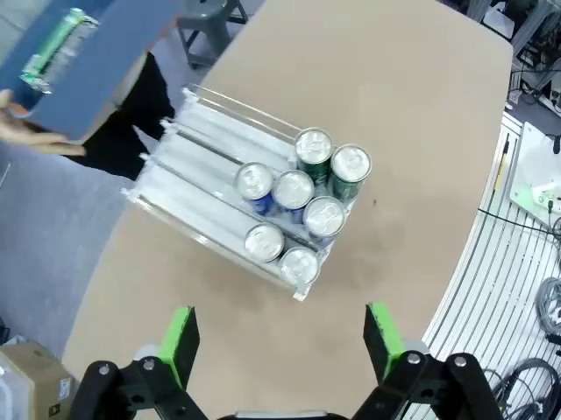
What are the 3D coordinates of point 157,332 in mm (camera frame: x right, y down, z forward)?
(-229, 221, 519)

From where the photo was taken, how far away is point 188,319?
0.13 meters

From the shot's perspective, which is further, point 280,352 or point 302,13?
point 302,13

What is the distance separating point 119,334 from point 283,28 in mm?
718

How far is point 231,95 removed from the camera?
586 millimetres

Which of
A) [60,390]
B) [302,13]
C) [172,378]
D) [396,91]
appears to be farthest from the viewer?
[60,390]

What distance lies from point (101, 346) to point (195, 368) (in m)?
0.21

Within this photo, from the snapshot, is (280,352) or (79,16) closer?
(79,16)

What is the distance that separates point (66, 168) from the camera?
5.260 feet

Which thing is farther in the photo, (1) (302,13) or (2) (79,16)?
(1) (302,13)

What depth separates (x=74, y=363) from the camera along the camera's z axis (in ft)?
1.70

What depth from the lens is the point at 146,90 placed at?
669 millimetres

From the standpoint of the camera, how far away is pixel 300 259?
397mm

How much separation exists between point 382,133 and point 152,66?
1.828ft

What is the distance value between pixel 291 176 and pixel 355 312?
261 mm

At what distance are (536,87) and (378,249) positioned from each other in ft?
5.90

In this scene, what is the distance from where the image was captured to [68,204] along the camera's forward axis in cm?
155.6

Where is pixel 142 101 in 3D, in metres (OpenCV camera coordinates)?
(-0.337, -0.268, 0.677)

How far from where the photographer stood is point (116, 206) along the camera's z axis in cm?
152.5

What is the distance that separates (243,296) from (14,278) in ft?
6.50

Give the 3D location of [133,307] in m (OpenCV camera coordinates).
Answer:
(-0.280, 0.180, 0.530)

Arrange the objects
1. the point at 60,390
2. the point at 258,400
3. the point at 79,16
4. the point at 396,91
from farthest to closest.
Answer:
the point at 60,390 > the point at 396,91 > the point at 258,400 > the point at 79,16

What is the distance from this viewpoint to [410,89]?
560 mm
